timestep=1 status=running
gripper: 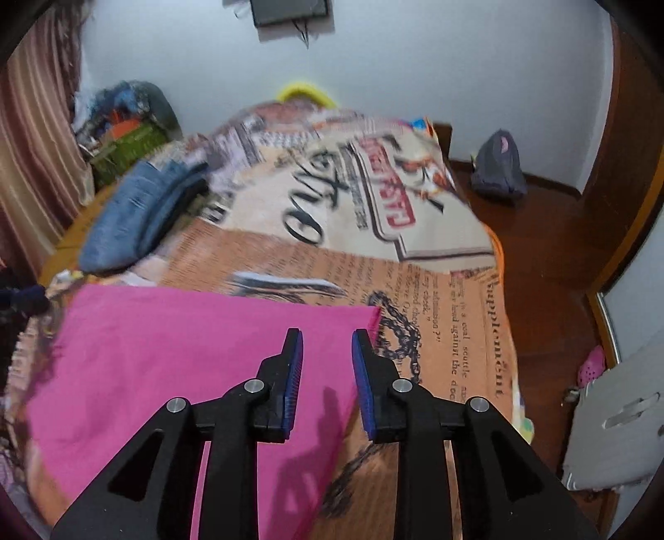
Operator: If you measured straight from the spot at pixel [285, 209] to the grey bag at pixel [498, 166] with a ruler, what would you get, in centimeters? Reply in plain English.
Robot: Straight-line distance, the spot at pixel [285, 209] to the grey bag at pixel [498, 166]: 133.0 cm.
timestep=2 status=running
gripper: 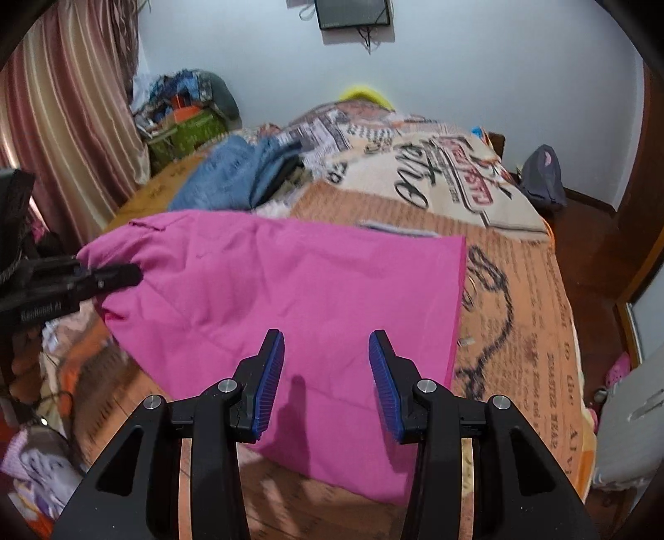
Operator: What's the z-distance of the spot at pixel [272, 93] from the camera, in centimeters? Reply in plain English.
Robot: In camera coordinates, the spot at pixel [272, 93] has a depth of 136.9 cm.
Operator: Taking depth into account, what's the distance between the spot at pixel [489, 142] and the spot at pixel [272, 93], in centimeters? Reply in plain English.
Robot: Taking depth into account, the spot at pixel [489, 142] and the spot at pixel [272, 93] are 136.5 cm apart.
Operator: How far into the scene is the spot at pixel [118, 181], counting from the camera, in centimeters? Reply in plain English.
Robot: The image puts the spot at pixel [118, 181] at a depth of 124.9 cm.
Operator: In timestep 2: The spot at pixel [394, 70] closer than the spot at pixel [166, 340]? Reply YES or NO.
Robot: NO
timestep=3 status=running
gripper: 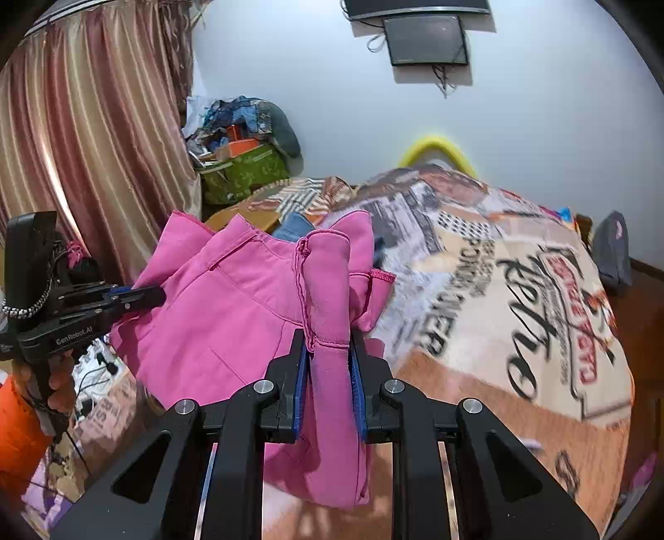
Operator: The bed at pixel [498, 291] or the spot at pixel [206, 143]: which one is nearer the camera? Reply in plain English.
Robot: Looking at the bed at pixel [498, 291] and the spot at pixel [206, 143], the camera sits closer to the bed at pixel [498, 291].
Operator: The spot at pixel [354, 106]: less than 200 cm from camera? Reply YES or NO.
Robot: YES
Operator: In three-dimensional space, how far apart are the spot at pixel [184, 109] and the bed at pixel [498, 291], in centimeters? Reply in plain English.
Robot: Going straight from the spot at pixel [184, 109] to the bed at pixel [498, 291] covers 219.3 cm.
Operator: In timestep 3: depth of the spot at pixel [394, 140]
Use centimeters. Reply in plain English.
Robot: The spot at pixel [394, 140] has a depth from the camera of 128.0 cm.
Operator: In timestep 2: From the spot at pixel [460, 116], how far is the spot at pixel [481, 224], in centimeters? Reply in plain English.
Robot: From the spot at pixel [460, 116] to the spot at pixel [481, 224] it is 134.8 cm.
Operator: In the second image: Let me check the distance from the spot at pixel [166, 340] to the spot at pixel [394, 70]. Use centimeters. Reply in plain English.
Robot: The distance separating the spot at pixel [166, 340] and the spot at pixel [394, 70] is roughly 162.0 cm.
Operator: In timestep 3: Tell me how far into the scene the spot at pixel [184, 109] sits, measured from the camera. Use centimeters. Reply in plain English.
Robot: The spot at pixel [184, 109] appears at a camera distance of 145.4 cm.
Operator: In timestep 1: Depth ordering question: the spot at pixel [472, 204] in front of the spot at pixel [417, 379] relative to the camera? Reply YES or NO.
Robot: NO
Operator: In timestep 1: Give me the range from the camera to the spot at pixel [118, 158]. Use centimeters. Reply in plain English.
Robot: The estimated depth of the spot at pixel [118, 158] from the camera is 107.9 cm.
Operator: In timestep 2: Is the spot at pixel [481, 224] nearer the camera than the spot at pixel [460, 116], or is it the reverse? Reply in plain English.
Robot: The nearer to the camera, of the spot at pixel [481, 224] and the spot at pixel [460, 116], is the spot at pixel [481, 224].
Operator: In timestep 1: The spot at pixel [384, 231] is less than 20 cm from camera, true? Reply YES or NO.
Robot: NO
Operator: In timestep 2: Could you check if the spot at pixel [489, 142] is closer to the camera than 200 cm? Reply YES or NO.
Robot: YES
